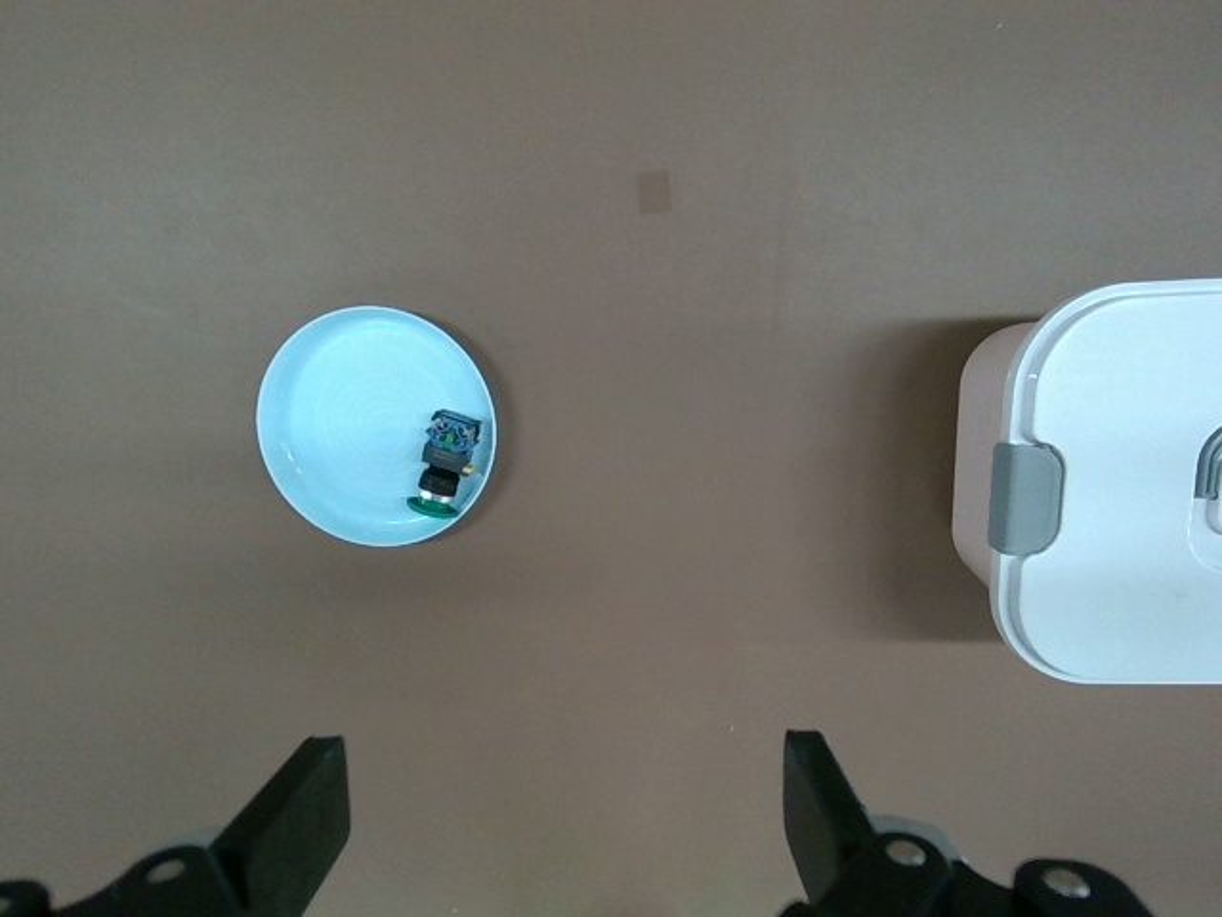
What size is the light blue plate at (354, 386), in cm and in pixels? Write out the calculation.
Physical size ≈ 18.5 cm
Edges: (322, 318), (431, 535)
Size in pixels = √((431 - 322)² + (535 - 318)²) = 243 px
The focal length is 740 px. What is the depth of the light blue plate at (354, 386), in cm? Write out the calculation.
Distance from the camera = focal length × physical size / size in pixels = 740 × 18.5 / 243 = 56.3 cm
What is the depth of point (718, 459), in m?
0.578
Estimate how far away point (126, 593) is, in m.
0.615
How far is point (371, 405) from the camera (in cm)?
57.7
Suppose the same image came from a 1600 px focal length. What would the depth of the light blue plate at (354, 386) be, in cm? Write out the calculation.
Distance from the camera = focal length × physical size / size in pixels = 1600 × 18.5 / 243 = 121.8 cm
